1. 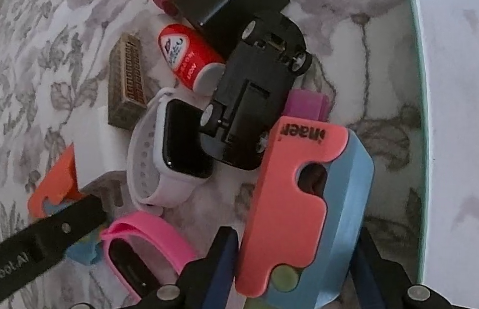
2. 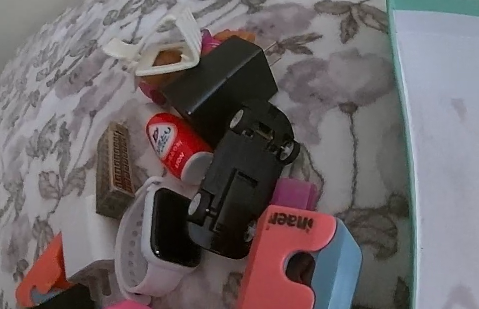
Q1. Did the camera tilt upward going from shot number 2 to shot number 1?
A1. no

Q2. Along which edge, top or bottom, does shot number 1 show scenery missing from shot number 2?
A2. bottom

